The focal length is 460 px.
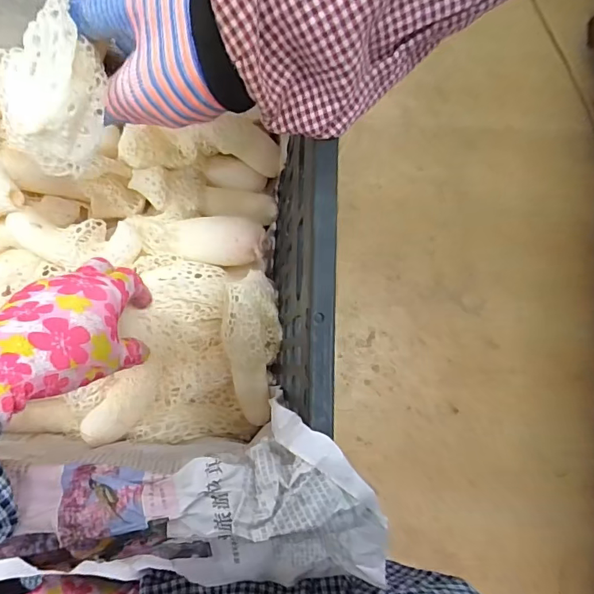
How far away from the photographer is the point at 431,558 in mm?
862

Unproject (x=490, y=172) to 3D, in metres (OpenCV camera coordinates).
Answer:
(0.422, -0.269, 1.104)

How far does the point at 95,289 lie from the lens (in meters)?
0.28

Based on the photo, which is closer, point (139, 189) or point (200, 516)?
point (200, 516)

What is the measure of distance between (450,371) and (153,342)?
729mm

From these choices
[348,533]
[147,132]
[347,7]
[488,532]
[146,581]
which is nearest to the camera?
[347,7]

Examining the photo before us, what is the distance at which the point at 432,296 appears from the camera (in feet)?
3.21

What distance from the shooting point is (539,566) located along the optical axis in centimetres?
83.5

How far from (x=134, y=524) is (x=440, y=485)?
81.9 centimetres

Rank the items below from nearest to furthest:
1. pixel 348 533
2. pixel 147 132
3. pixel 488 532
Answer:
pixel 348 533, pixel 147 132, pixel 488 532

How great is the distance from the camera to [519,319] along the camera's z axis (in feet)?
3.46

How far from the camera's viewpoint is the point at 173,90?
0.25 metres

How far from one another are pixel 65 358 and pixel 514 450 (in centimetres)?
90.4

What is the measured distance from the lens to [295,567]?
34.0cm

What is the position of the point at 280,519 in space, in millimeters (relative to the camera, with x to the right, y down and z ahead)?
(-9, 117, 231)

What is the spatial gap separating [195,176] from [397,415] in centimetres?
67.1

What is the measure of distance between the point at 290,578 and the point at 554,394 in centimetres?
77.3

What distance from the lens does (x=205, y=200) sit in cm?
45.0

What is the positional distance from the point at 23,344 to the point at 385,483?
2.698 feet

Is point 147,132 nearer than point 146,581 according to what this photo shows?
No

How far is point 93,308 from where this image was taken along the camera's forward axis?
0.897 ft

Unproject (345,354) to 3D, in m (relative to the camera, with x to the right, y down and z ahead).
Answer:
(0.094, 0.121, 0.943)

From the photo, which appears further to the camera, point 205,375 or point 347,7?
point 205,375
